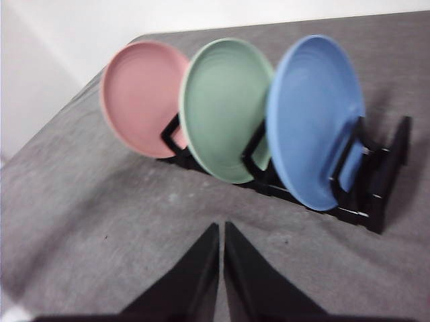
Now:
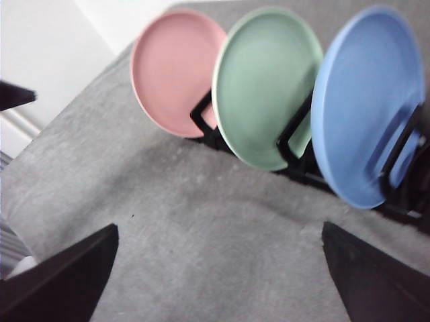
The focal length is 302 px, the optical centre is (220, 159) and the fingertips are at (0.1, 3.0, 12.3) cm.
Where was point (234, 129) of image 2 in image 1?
[203, 146]
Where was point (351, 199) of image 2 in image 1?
[308, 203]
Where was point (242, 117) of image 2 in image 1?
[209, 135]
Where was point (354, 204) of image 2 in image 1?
[311, 207]
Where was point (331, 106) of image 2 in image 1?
[285, 120]
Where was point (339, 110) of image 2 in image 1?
[292, 124]
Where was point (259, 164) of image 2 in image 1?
[227, 178]
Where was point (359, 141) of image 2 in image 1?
[312, 151]
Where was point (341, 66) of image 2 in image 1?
[290, 86]
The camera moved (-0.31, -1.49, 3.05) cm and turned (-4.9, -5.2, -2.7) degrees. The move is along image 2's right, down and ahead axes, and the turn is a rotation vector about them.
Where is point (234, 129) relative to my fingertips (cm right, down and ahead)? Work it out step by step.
Same point in image 1: (203, 146)
Lens distortion: small
With the camera's turn undone = (203, 146) rotated by (4.9, 5.2, 2.7) degrees = (232, 120)
Parallax in y = 120 - 129 = -9 px, too small to triangulate
Estimated depth ≈ 36.1 cm
Right of the camera = (x - centre x) × depth / focal length = (234 - 220) × 36.1 / 302 = 1.7 cm
Down from the camera = (y - centre y) × depth / focal length = (129 - 159) × 36.1 / 302 = -3.6 cm
From the fingertips = (right, down, depth) - fingertips = (1.7, -3.6, 36.1) - (0.1, 3.0, 12.3) = (1.6, -6.6, 23.8) cm
Between the fingers? no
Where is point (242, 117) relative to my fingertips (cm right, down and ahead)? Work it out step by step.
Same point in image 1: (209, 135)
Lens distortion: small
With the camera's turn undone = (209, 135) rotated by (4.9, 5.2, 2.7) degrees = (238, 109)
Parallax in y = 109 - 117 = -8 px, too small to triangulate
Estimated depth ≈ 37.4 cm
Right of the camera = (x - centre x) × depth / focal length = (242 - 220) × 37.4 / 302 = 2.7 cm
Down from the camera = (y - centre y) × depth / focal length = (117 - 159) × 37.4 / 302 = -5.2 cm
From the fingertips = (right, down, depth) - fingertips = (2.7, -5.2, 37.4) - (0.1, 3.0, 12.3) = (2.6, -8.2, 25.1) cm
Between the fingers? no
